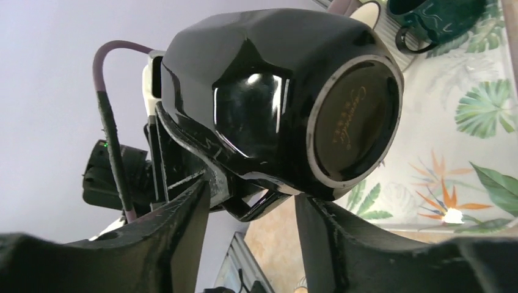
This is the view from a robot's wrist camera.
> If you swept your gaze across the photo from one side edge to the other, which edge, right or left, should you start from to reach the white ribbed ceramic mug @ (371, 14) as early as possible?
Right.
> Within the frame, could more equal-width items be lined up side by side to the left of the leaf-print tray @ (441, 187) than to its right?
Yes.
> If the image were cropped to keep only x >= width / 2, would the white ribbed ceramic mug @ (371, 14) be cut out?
No.
